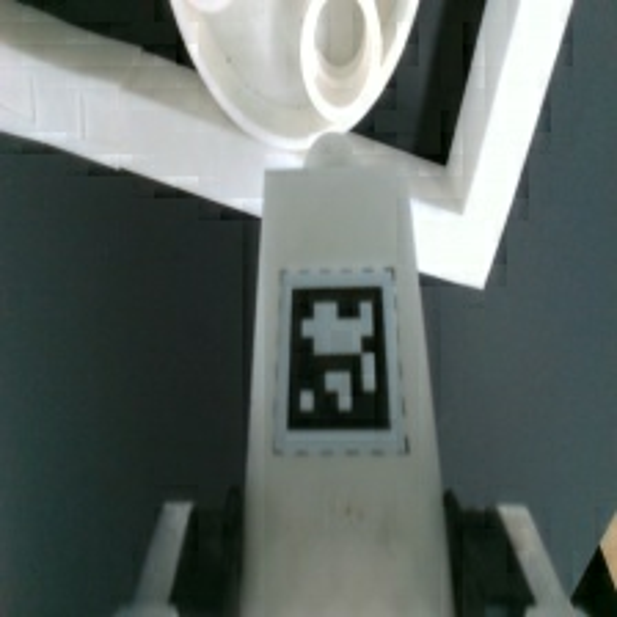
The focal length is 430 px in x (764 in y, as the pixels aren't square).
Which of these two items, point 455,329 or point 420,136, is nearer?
point 420,136

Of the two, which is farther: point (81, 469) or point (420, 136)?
point (81, 469)

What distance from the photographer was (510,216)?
0.231 meters

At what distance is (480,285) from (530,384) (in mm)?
83

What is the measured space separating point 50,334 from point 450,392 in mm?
238

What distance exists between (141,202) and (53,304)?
0.067 metres

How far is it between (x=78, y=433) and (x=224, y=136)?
0.168 metres

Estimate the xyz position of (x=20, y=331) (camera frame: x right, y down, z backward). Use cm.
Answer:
(-16.9, 0.9, -25.2)

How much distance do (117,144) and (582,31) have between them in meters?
0.211

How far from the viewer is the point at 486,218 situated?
0.199m

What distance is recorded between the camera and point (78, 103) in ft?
0.590

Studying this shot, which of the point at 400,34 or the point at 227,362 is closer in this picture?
the point at 400,34

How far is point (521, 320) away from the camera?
0.252 m

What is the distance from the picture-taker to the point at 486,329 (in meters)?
0.254

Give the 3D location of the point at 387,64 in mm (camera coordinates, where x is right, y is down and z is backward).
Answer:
(31, -56, -180)

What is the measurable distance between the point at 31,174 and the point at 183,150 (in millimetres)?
94

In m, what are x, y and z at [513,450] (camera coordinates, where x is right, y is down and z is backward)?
(0.130, 0.054, -0.284)

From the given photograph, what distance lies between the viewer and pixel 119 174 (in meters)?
0.222

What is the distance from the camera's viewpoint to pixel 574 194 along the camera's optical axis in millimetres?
228

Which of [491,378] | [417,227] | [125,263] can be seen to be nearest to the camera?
[417,227]

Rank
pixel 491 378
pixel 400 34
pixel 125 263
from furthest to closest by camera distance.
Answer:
pixel 491 378, pixel 125 263, pixel 400 34

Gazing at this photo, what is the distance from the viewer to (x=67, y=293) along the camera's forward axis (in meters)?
0.244

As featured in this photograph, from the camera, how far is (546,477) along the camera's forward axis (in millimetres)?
292
